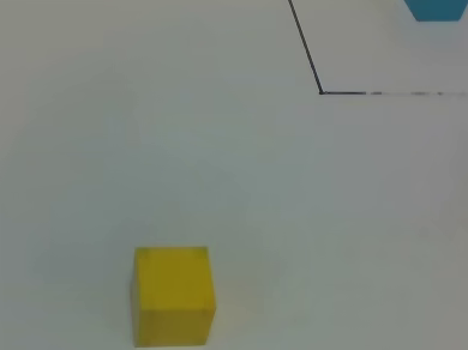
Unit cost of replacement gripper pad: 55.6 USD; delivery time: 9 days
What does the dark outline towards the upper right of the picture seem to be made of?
Thin tape or drawn ink

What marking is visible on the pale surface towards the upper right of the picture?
Dark lines meeting at a corner

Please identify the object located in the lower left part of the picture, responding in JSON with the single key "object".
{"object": "yellow cube"}

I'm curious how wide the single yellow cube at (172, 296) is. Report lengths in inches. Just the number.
1.5

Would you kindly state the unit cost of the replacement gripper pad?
The replacement gripper pad has a unit cost of 55.6 USD.

